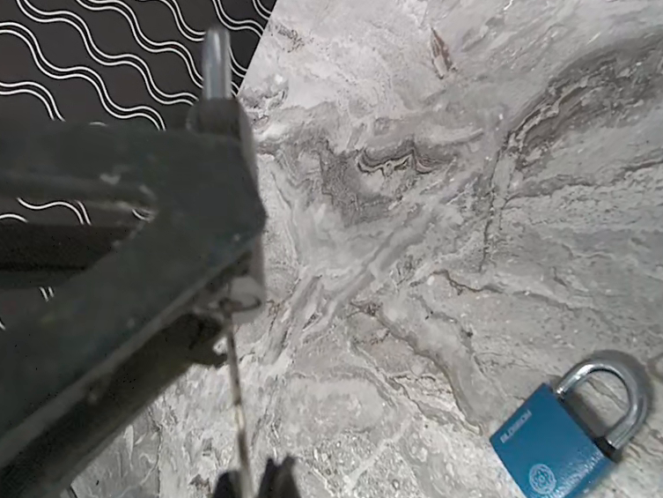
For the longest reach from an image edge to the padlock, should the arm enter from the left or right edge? left
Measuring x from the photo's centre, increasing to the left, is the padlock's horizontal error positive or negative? negative
